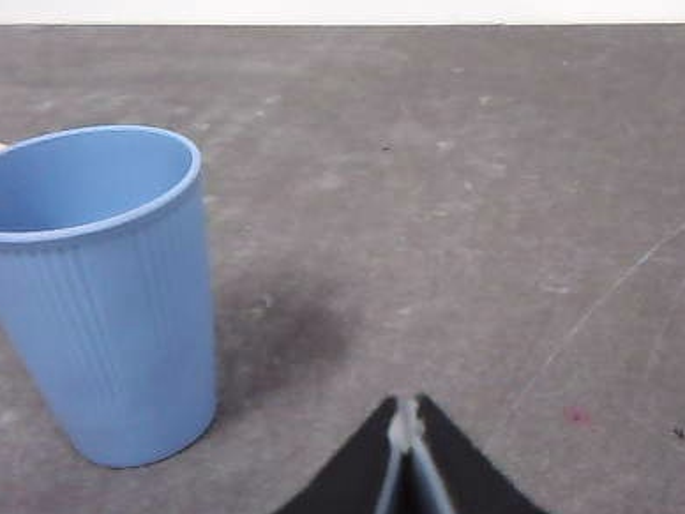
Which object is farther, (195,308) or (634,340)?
(634,340)

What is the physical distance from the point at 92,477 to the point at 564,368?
0.186 metres

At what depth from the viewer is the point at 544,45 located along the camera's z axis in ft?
2.180

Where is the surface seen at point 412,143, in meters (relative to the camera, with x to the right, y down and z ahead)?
(0.046, -0.075, 0.522)

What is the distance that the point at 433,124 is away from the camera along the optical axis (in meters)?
0.547

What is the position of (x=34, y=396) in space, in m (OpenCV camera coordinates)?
(-0.128, 0.058, 0.345)

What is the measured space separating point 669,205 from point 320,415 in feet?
0.758

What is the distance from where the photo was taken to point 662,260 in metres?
0.375

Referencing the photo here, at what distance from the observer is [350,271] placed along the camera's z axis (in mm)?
399

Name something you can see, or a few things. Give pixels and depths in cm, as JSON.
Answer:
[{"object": "cup", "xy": [94, 297], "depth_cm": 25.0}]

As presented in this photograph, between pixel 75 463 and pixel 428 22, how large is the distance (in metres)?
0.552

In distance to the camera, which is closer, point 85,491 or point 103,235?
point 103,235

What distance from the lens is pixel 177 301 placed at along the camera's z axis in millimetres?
275

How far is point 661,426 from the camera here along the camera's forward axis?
28.6 cm

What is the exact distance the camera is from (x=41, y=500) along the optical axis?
29.3 centimetres

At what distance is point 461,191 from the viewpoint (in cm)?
45.9

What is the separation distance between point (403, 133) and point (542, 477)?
0.311 metres

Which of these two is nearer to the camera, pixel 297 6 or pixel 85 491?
pixel 85 491
